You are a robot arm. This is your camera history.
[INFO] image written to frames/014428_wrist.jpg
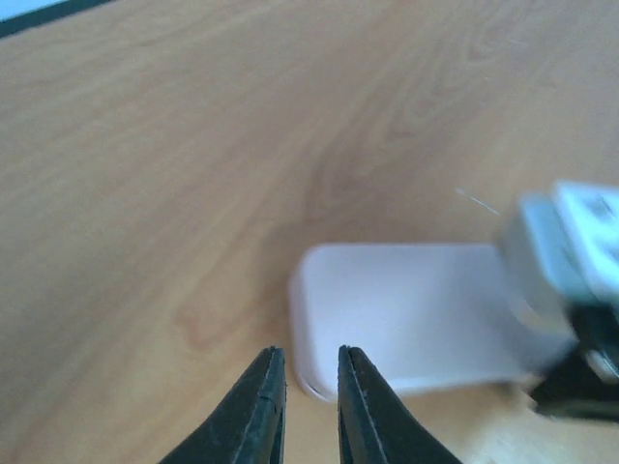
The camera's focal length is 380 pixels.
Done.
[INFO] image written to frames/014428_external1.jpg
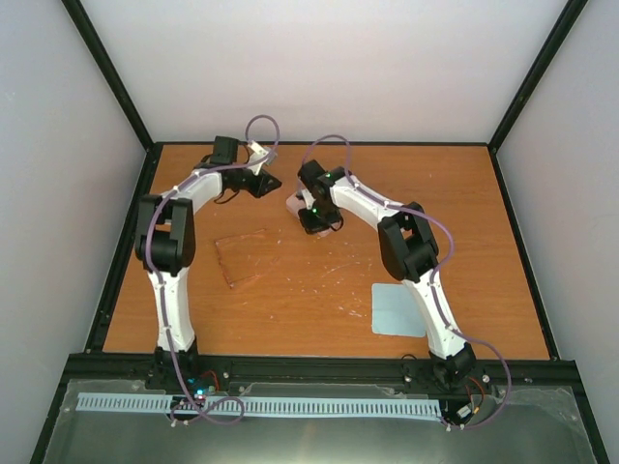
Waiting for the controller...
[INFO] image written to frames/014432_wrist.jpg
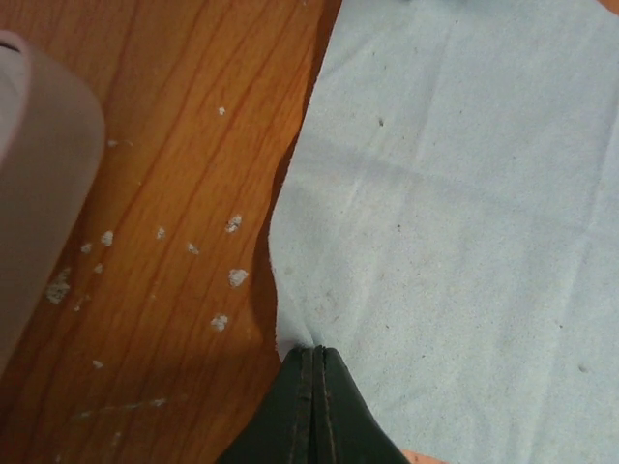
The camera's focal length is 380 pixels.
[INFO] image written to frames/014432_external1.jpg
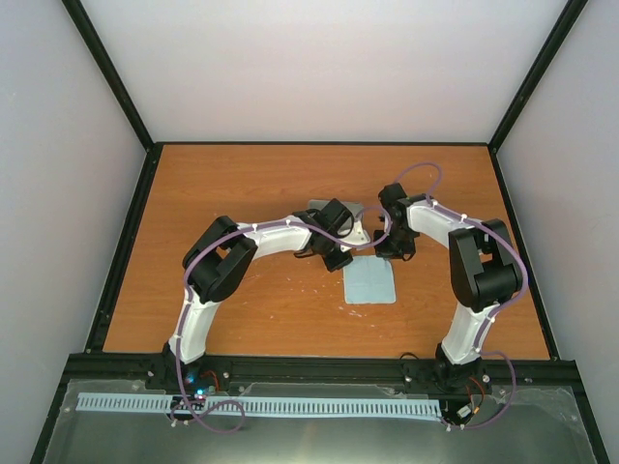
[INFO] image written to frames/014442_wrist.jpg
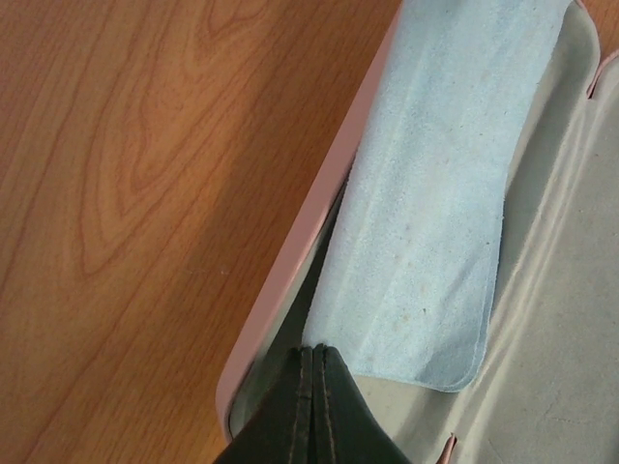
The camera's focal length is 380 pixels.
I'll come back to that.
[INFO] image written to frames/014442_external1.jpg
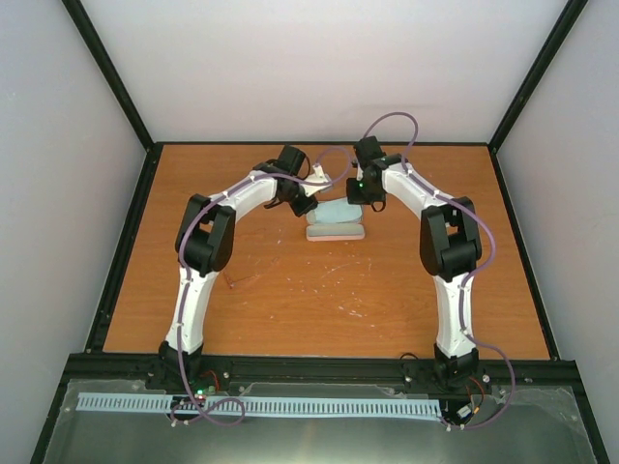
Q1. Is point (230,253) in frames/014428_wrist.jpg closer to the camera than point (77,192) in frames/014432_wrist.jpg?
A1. nope

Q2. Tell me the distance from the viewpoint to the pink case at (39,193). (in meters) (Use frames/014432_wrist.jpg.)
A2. ~0.054m

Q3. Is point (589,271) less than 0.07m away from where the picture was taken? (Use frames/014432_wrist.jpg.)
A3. nope

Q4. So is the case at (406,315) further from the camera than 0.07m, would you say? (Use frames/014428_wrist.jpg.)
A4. yep

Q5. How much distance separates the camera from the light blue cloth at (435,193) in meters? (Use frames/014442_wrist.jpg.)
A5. ~0.109m

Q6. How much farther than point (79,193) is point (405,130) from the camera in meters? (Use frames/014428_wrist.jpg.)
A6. ~0.086m

